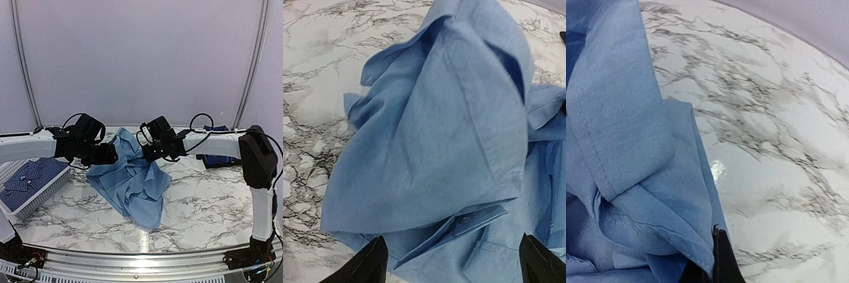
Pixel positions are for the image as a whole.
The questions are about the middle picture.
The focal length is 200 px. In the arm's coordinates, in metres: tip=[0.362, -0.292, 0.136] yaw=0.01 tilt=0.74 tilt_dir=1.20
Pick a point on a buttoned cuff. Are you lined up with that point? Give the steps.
Buttoned cuff: at (481, 222)
Where the gripper would land, going straight down: (418, 219)
Error right in the image ≈ 0.044 m
Error up in the image ≈ 0.004 m
Image right, in the arm's axes = (cos(yaw), sin(yaw)) = (cos(0.01), sin(0.01)) = (1.000, 0.010)
Image up, in the arm's axes = (-sin(yaw), cos(yaw)) = (-0.010, 1.000)
Move = error right × image right + error up × image up = 0.044 × (1.000, 0.010) + 0.004 × (-0.010, 1.000) = (0.044, 0.004) m
Target = tip + move = (0.362, -0.292) + (0.044, 0.004) = (0.406, -0.288) m
Length of the move = √(0.044² + 0.004²) = 0.044 m
Lined up (within 0.02 m)? 0.044 ≥ 0.02, so no
